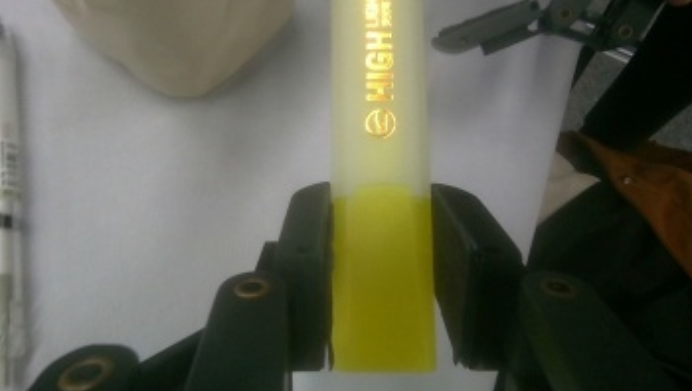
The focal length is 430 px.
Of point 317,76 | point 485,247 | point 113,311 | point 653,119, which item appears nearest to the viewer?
point 485,247

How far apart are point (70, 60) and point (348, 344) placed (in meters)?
0.176

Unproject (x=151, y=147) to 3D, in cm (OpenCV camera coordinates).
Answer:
(-8.0, -2.0, 17.3)

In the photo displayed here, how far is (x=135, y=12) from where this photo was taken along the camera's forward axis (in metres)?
0.128

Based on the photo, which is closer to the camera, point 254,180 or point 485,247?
point 485,247

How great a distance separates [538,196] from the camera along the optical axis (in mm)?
196

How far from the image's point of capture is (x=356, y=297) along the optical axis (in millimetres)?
88

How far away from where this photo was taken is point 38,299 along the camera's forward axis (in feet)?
0.484

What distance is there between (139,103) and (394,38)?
0.128m

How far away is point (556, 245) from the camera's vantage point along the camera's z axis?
0.289m

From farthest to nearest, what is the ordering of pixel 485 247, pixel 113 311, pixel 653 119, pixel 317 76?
pixel 653 119, pixel 317 76, pixel 113 311, pixel 485 247

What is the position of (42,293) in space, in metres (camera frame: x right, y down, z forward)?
(-0.107, 0.034, 0.148)

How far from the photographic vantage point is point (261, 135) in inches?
7.23

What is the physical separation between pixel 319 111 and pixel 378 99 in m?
0.100

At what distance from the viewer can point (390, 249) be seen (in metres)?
0.090

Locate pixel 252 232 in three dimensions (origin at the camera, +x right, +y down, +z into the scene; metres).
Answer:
(-0.037, 0.014, 0.169)

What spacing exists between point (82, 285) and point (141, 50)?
0.086 metres

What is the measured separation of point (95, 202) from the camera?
16.2 centimetres

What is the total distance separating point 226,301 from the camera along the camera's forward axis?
66 mm

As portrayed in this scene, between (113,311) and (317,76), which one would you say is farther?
(317,76)

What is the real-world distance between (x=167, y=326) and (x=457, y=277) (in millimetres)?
115

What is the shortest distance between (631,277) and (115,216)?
0.946 feet

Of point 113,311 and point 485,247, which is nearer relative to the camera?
point 485,247
